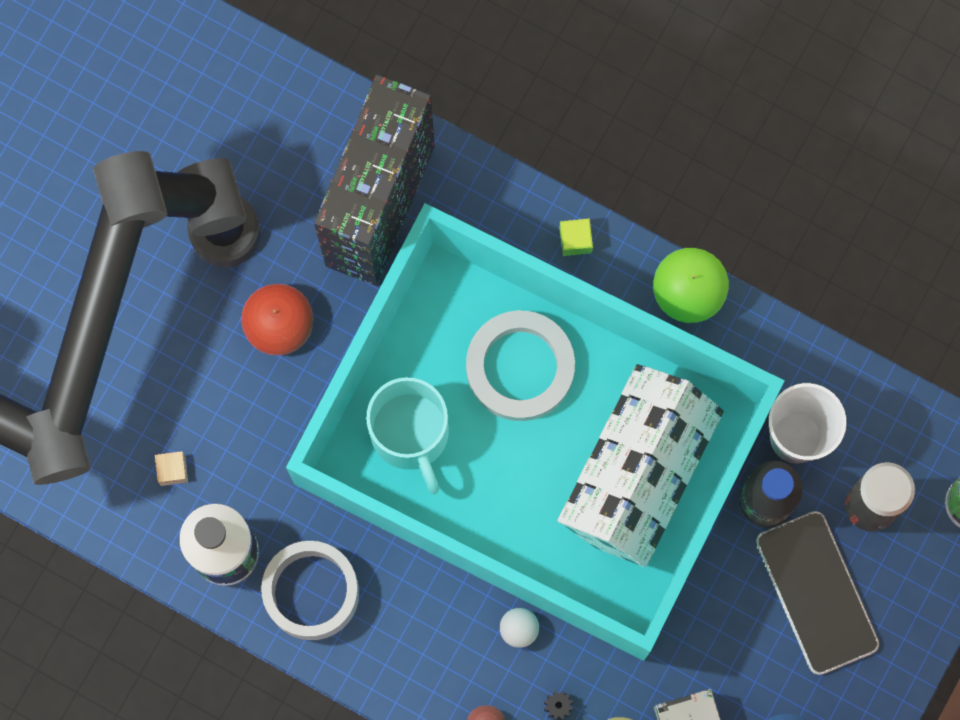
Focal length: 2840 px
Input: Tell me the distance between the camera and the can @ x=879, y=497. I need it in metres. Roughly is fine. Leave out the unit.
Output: 2.8
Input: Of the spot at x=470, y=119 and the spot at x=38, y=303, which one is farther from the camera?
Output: spot at x=470, y=119
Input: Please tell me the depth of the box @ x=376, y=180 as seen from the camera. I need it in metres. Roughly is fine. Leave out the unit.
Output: 2.8
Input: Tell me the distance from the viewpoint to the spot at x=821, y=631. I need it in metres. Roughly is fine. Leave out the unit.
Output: 2.9
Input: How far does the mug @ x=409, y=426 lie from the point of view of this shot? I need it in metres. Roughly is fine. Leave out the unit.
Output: 2.9
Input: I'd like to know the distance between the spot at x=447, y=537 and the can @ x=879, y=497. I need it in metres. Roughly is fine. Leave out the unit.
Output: 0.4
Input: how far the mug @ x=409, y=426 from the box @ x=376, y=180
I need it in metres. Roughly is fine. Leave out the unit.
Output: 0.3
